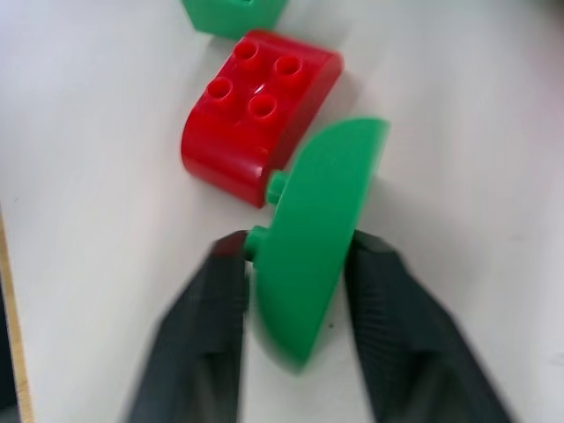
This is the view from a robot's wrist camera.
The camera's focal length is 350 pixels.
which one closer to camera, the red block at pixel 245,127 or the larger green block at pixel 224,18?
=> the red block
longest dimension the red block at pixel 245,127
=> 54 millimeters
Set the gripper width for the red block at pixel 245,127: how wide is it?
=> 34 millimeters
